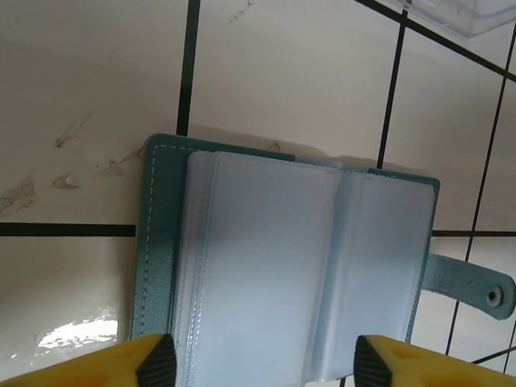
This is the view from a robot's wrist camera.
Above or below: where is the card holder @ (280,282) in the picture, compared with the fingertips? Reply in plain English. The card holder @ (280,282) appears above the fingertips in the picture.
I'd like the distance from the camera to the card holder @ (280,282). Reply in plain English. The depth is 13.5 centimeters.
